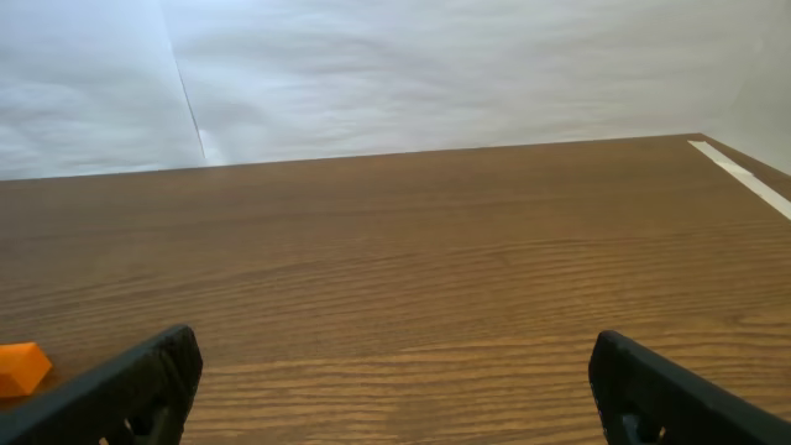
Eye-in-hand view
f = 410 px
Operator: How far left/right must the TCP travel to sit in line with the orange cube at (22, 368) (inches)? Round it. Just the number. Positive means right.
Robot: -11
